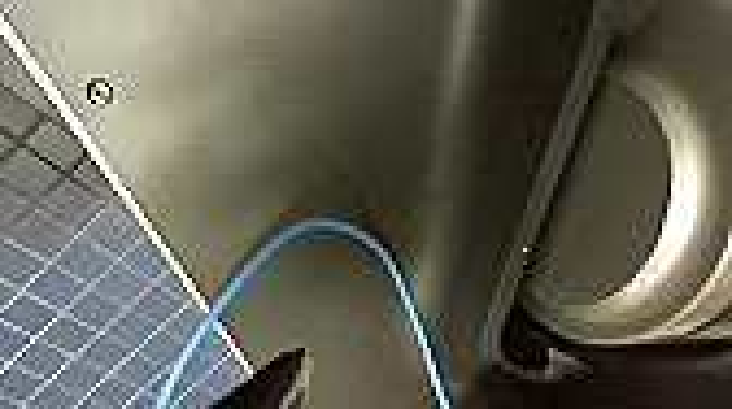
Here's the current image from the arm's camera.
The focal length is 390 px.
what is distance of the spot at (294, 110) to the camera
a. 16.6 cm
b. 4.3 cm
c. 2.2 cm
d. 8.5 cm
a. 16.6 cm
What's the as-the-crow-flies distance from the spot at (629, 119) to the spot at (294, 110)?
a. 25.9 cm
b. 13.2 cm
b. 13.2 cm
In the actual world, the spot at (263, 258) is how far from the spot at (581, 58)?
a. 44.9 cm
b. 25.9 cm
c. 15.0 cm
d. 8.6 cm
c. 15.0 cm
